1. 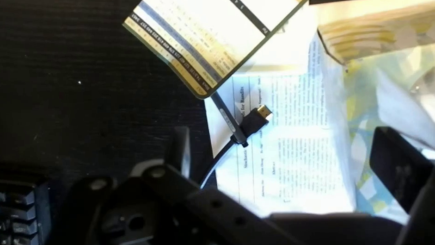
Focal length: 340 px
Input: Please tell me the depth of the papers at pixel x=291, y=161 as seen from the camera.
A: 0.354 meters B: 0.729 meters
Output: A
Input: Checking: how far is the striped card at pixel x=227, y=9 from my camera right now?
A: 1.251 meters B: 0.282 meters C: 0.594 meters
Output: B
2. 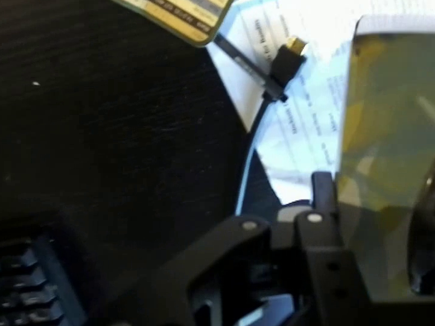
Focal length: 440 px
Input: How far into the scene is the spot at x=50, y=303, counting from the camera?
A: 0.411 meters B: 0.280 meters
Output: A
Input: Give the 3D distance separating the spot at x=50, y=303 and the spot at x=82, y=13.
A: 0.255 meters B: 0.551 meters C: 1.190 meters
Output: A
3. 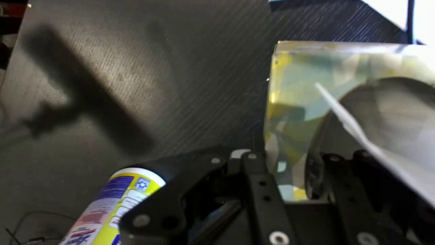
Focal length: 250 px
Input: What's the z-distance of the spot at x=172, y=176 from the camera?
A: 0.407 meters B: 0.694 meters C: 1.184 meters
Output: A
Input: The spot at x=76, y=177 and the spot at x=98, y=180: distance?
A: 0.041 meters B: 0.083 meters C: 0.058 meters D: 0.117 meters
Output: A
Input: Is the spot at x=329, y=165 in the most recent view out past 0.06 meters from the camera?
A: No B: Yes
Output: B
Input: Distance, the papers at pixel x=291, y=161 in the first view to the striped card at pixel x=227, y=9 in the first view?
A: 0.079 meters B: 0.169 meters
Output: B
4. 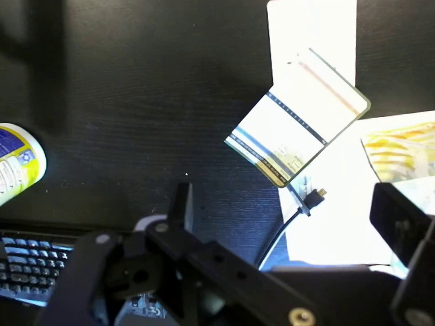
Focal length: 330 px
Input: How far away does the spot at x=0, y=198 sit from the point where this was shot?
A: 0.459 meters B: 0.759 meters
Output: A
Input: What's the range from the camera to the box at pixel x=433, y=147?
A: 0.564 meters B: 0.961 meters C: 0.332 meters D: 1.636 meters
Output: C
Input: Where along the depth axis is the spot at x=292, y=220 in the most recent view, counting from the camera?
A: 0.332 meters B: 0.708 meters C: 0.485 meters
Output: C
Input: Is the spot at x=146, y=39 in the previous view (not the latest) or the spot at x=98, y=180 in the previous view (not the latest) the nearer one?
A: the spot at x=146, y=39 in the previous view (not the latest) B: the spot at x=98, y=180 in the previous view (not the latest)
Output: A
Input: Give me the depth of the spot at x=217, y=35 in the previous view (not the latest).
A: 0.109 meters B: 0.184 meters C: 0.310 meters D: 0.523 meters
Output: C
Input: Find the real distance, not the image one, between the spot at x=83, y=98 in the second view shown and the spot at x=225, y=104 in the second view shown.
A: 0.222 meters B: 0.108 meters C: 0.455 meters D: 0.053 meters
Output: B
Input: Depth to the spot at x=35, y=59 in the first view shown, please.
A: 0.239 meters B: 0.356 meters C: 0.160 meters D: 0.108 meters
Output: B
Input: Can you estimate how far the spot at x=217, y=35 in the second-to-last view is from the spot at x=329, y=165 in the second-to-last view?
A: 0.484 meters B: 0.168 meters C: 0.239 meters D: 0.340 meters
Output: C
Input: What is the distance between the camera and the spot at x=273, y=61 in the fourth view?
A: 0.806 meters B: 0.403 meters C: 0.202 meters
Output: B
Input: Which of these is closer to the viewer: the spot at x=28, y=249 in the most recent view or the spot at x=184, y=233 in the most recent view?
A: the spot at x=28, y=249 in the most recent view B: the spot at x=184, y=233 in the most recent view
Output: B
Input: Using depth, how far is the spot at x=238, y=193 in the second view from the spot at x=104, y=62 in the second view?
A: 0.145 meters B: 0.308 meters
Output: A
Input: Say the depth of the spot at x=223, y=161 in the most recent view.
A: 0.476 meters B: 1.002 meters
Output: A
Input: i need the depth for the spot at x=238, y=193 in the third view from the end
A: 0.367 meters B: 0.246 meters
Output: A
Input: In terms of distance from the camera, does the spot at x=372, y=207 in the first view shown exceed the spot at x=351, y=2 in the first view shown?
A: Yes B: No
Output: B
